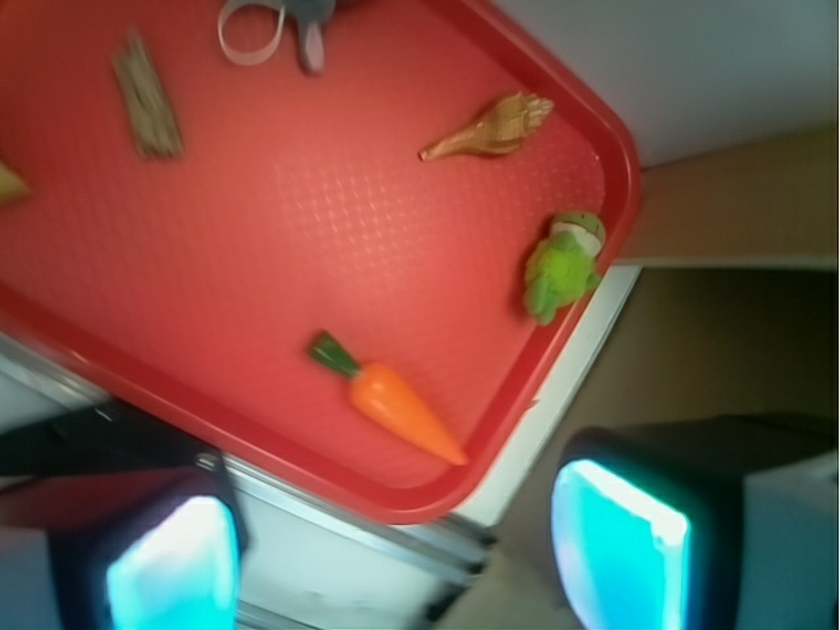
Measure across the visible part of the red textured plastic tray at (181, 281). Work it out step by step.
True span: about 24.4 cm
Edge pixels: (319, 78), (319, 494)
Apparent span = 494 - 78 = 416 px
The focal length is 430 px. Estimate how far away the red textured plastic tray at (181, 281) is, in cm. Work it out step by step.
Depth = focal length * true span / apparent span = 430 * 24.4 / 416 = 25.2 cm
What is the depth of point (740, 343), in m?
0.218
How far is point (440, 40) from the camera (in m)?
0.256
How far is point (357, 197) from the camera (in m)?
0.257
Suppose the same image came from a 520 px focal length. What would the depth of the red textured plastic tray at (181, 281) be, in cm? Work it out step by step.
Depth = focal length * true span / apparent span = 520 * 24.4 / 416 = 30.5 cm
